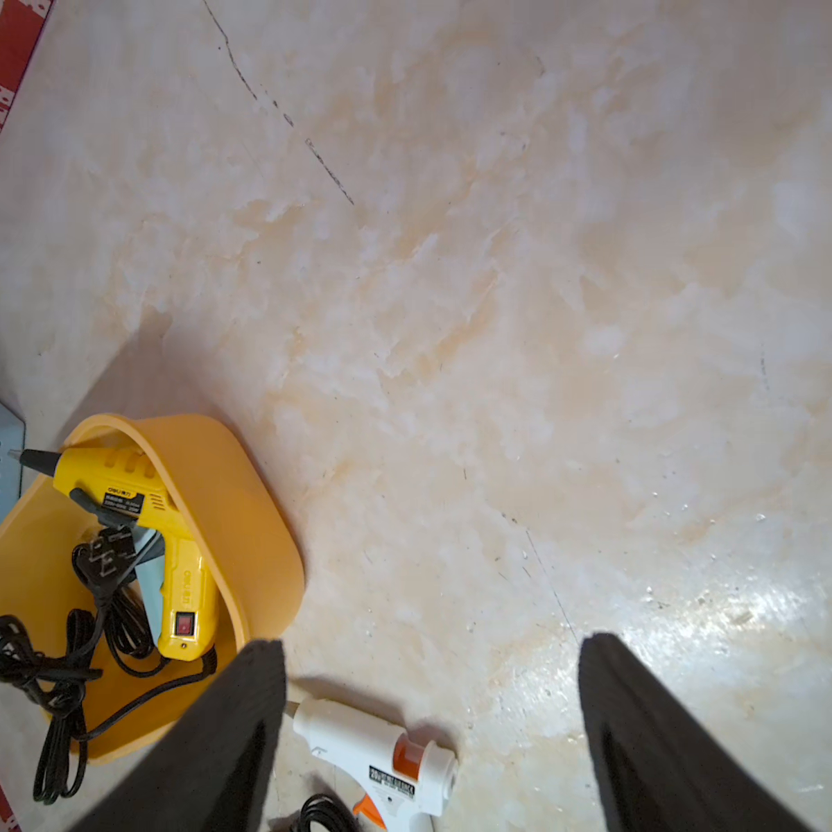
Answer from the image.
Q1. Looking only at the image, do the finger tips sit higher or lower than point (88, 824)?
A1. In the image, the finger tips appear higher than point (88, 824).

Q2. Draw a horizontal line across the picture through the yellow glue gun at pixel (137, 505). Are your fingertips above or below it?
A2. In the picture, the fingertips are below the yellow glue gun at pixel (137, 505).

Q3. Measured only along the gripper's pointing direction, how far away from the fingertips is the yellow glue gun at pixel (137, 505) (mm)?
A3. It's 151 mm.

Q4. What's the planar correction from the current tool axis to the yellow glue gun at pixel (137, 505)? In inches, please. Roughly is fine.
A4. Shift 6 in to the left and 3 in down.

